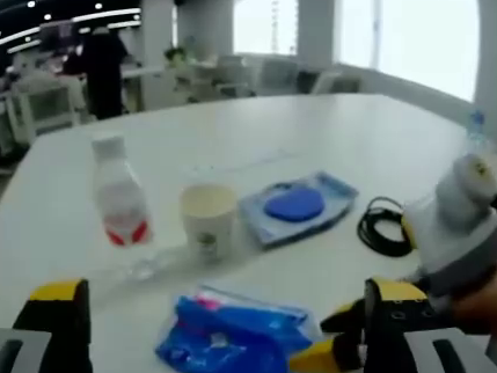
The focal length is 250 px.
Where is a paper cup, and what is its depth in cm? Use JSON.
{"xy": [209, 217], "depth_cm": 25.7}
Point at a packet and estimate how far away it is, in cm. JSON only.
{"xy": [233, 344], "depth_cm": 18.3}
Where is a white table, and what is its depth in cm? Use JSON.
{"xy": [308, 138], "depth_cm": 67.8}
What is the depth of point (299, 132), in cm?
71.6
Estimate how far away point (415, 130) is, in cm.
85.1
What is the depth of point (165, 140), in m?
0.66
